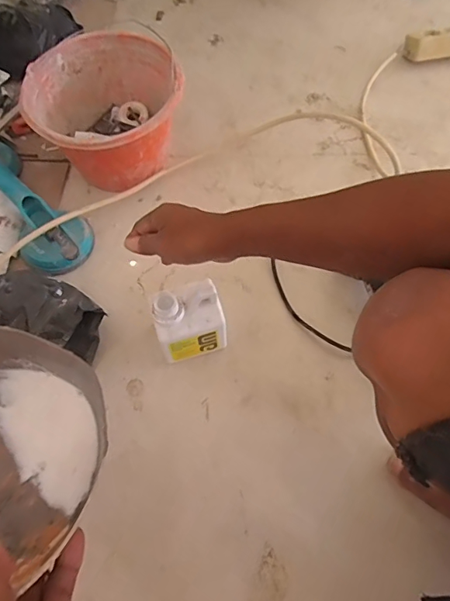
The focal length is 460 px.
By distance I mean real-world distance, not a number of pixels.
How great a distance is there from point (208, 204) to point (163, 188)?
87 millimetres

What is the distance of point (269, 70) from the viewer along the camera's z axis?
1.006 meters

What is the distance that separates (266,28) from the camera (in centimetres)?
109.2

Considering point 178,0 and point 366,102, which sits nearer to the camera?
point 366,102

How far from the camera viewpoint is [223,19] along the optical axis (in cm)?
110.0

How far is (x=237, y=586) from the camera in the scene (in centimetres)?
54.6

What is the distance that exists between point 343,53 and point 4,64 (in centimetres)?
73.2

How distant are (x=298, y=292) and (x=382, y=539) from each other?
0.360m

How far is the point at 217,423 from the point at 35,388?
309 mm

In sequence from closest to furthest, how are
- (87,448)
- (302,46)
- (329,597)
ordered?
1. (87,448)
2. (329,597)
3. (302,46)

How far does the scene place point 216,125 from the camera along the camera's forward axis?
926 millimetres

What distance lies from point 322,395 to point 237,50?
2.688ft

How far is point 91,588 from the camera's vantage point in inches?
21.12

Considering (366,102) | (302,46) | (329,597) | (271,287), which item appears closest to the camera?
(329,597)

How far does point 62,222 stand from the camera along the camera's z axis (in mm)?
749

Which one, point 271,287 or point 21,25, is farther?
point 21,25

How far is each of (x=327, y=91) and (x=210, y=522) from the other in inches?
33.71

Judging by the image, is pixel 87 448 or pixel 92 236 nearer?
pixel 87 448

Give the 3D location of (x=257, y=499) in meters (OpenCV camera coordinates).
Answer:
(0.042, 0.260, 0.593)

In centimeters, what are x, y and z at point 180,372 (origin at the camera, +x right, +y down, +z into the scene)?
(-6.5, 10.5, 66.5)

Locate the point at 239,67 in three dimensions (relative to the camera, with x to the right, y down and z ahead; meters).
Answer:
(0.032, -0.516, 1.018)

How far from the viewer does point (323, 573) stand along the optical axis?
0.560 m

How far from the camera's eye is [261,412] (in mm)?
647
